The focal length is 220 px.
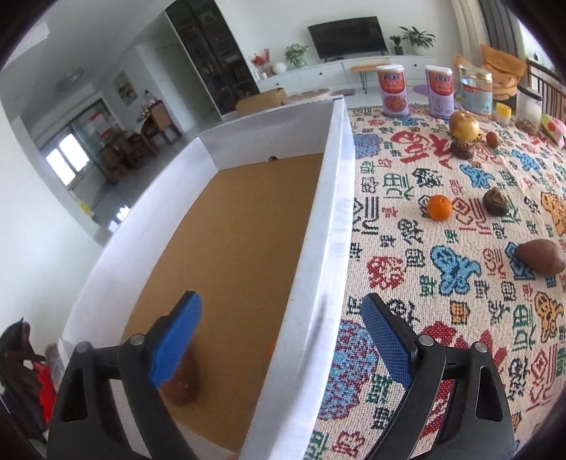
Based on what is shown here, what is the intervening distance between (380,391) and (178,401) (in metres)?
0.195

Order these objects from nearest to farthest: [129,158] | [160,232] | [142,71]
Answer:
[160,232] < [142,71] < [129,158]

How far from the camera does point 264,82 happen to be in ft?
7.973

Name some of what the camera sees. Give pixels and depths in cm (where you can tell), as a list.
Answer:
- yellow fruit (464, 126)
- sweet potato (182, 384): 17.1 cm
- white box (329, 248)
- dark fruit (496, 202)
- orange (440, 208): 19.5 cm

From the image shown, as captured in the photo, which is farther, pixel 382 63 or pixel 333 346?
pixel 382 63

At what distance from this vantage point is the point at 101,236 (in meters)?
2.111

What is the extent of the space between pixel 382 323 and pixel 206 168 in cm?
42.8

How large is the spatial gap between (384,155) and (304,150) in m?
0.139

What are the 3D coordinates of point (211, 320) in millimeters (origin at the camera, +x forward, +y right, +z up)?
(218, -75, -95)

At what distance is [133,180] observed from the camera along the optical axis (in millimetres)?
3032

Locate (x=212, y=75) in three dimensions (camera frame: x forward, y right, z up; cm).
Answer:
(251.5, -100.8, 235.6)

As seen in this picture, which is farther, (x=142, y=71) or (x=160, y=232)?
(x=142, y=71)

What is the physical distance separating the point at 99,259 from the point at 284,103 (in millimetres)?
2680

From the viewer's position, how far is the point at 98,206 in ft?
10.437

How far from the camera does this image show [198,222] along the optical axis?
34.9cm

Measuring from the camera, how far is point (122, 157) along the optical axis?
11.651 feet

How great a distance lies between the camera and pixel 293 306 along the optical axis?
103 mm

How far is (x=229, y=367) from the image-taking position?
17.6 cm
